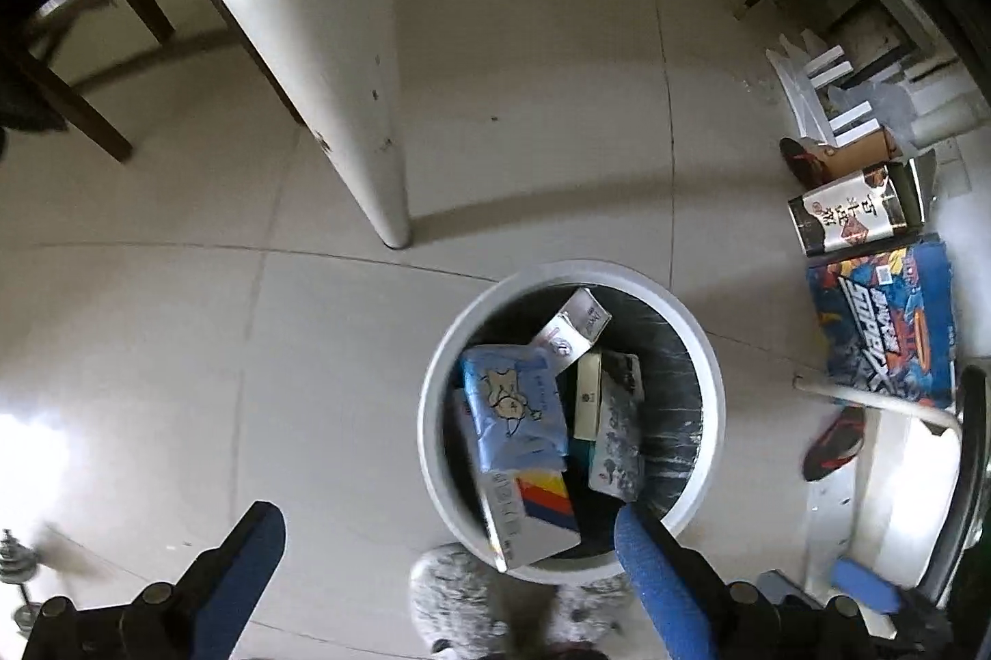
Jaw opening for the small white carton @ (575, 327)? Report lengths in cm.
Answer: I'd put it at 4 centimetres.
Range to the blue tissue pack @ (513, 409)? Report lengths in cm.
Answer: Close to 29 centimetres.
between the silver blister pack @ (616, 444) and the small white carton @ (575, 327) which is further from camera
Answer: The silver blister pack is deeper.
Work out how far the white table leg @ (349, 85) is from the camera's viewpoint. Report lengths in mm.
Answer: 167 millimetres or so.
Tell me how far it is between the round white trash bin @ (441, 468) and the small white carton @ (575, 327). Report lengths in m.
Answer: Estimated: 0.14 metres.
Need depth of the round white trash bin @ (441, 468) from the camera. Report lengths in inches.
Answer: Roughly 11 inches.
